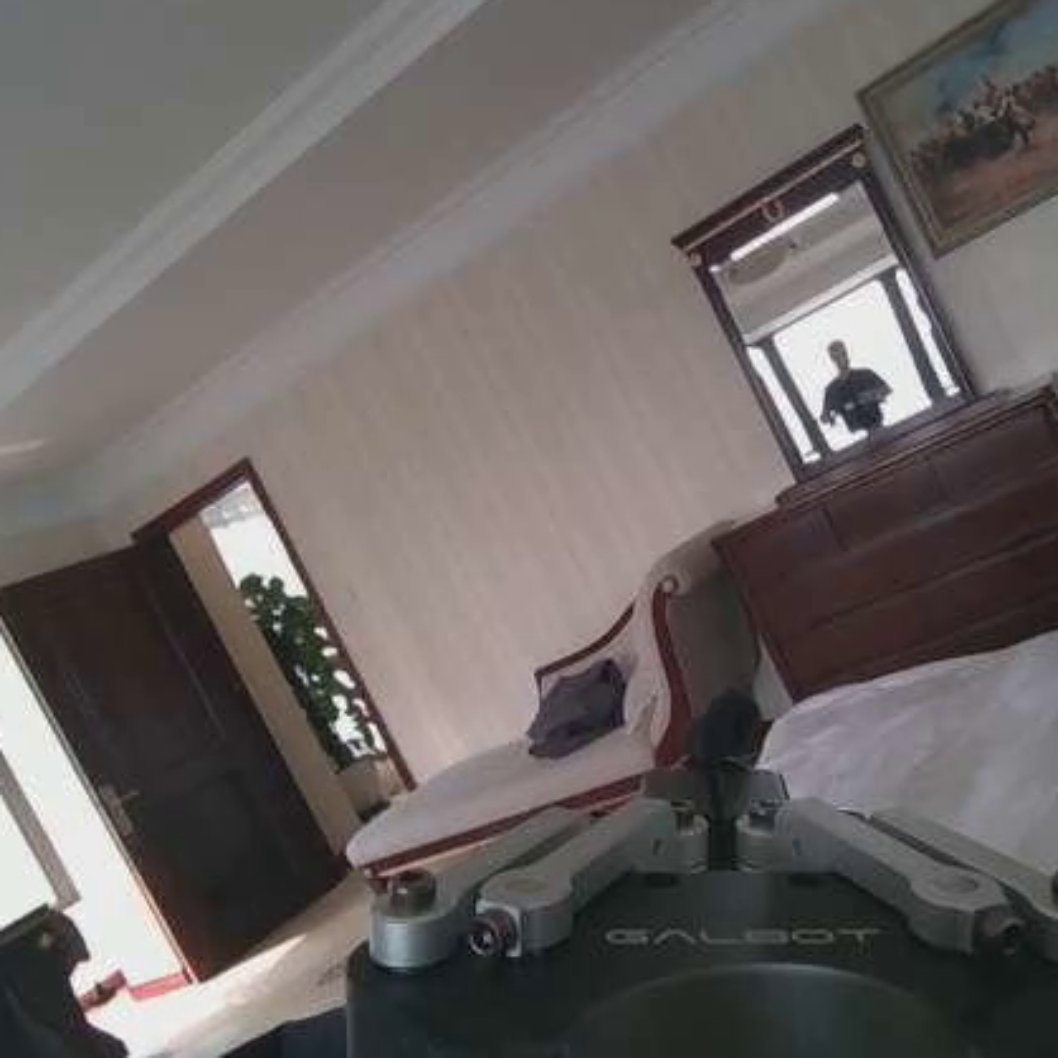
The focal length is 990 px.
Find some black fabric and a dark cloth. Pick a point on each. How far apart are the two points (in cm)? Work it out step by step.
Black fabric: at (583, 704), depth: about 361.1 cm
Dark cloth: at (854, 398), depth: about 350.7 cm
Difference in the image plane: about 146.4 cm
Depth difference = 361.1 - 350.7 = 10.4 cm
Total distance = sqrt(difference in the image plane^2 + depth difference^2) = sqrt(146.4^2 + 10.4^2) = 146.8 cm
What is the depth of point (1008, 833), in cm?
100.9
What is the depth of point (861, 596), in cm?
320.0
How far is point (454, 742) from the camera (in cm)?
461.1
